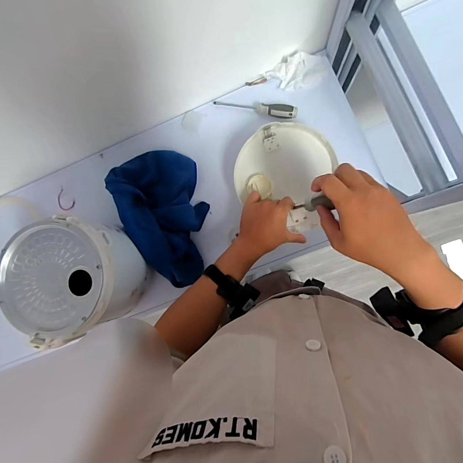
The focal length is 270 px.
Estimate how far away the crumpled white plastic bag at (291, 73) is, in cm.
58.3
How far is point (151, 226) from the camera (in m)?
0.553
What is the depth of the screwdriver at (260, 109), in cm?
59.7
